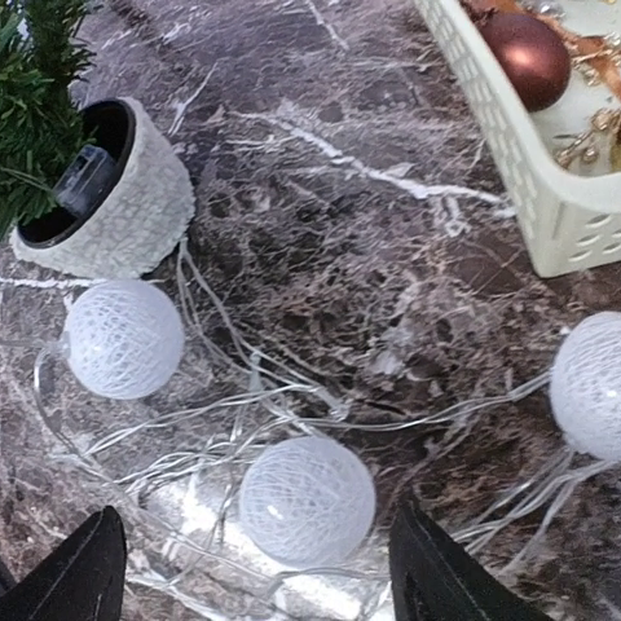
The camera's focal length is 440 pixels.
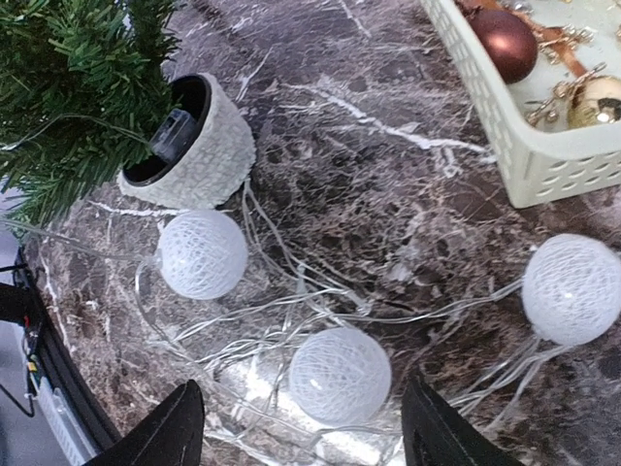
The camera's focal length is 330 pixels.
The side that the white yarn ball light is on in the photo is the left.
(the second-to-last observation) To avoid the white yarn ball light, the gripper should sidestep right.
